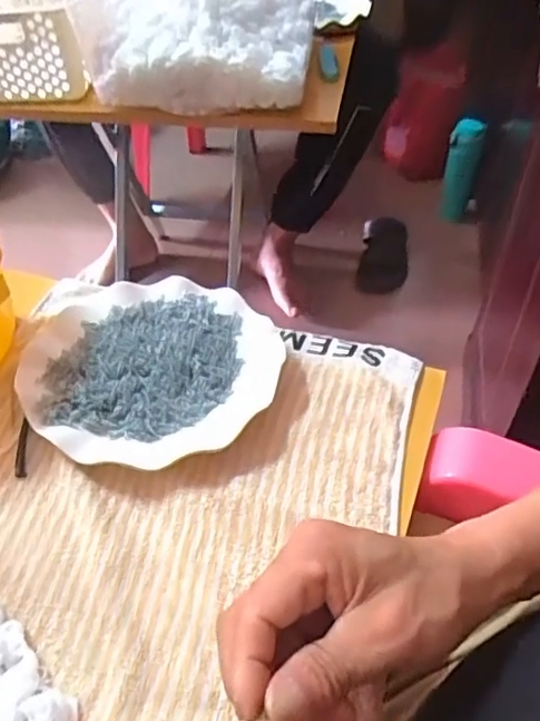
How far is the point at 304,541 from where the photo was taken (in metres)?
0.269

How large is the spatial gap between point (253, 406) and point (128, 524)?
4.49 inches

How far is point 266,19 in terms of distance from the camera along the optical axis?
0.784 m

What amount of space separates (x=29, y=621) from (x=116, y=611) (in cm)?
4.9

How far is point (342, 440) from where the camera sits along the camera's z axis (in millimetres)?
420

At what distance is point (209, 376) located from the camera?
0.453 m

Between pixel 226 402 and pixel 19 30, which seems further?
pixel 19 30

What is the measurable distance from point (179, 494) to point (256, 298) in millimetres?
1081

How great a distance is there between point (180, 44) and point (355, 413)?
1.745ft

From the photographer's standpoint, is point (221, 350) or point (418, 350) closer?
point (221, 350)

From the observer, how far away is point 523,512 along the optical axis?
0.328 m

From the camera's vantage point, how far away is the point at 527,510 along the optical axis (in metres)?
0.329

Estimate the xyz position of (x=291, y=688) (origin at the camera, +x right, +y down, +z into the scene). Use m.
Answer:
(0.009, 0.132, 0.243)

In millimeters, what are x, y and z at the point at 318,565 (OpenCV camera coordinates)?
(21, 86, 259)

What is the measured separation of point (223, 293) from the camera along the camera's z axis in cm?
50.2

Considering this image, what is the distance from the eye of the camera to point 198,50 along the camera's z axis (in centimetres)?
74.7

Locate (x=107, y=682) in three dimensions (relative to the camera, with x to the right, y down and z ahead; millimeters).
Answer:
(-85, 168, 309)

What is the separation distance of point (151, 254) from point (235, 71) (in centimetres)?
76.6

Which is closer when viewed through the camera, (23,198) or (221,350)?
(221,350)

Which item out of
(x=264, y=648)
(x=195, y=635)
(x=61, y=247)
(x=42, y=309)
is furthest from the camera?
(x=61, y=247)

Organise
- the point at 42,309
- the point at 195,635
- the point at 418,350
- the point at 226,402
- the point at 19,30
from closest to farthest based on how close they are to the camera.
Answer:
the point at 195,635, the point at 226,402, the point at 42,309, the point at 19,30, the point at 418,350

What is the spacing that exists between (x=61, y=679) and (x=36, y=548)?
84 mm

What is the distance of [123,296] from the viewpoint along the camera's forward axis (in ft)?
1.658
